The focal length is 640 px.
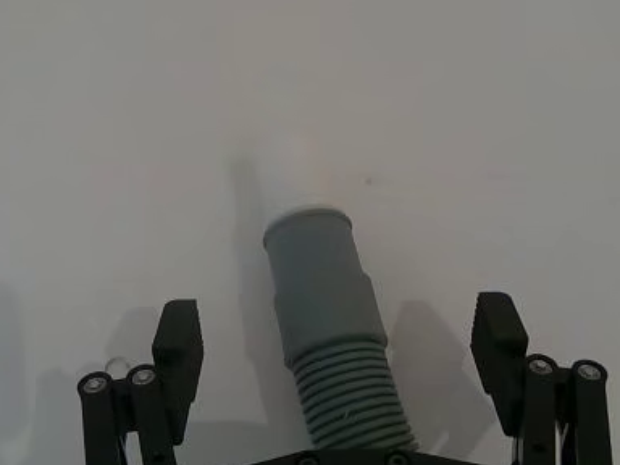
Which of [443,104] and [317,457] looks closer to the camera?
[317,457]

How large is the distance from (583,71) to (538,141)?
1.46 inches

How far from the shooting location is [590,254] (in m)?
0.199

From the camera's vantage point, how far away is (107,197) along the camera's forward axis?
0.201 metres

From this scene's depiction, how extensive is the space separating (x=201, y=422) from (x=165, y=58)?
0.128m

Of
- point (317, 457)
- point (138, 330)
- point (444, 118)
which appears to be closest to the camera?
point (317, 457)

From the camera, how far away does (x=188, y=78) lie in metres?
0.224

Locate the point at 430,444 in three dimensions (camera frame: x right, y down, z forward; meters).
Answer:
(0.033, 0.058, 0.173)

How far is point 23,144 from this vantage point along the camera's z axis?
0.210m

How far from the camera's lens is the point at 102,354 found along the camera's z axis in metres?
0.179

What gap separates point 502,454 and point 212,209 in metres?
0.112

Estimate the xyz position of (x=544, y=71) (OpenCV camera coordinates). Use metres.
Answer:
(0.086, -0.058, 0.230)

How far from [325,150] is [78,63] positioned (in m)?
0.094

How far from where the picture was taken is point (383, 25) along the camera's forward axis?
0.779 ft

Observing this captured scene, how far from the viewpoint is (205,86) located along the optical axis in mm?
222

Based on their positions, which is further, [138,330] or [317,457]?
[138,330]

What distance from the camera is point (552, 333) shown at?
0.187 meters

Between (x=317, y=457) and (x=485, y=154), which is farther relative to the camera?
(x=485, y=154)

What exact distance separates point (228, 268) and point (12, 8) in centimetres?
13.7

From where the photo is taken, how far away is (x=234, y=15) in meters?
0.238

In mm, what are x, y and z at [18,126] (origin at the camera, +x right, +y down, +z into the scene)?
(-97, -35, 213)

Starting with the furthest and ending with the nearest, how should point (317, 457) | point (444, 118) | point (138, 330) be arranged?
point (444, 118) > point (138, 330) > point (317, 457)
